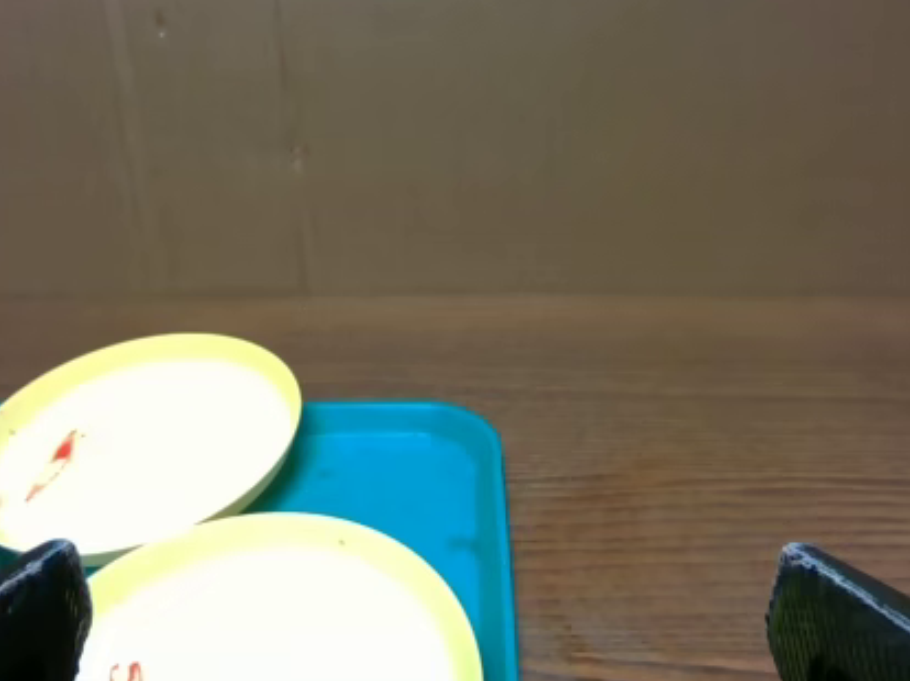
How far is it, along the gripper's heading, from the fingertips to the yellow-green plate at column 135, row 444? (Unit: centimeters)
roughly 28.1 cm

Would you say the yellow-green plate at column 135, row 444 is left or right of the gripper?
left

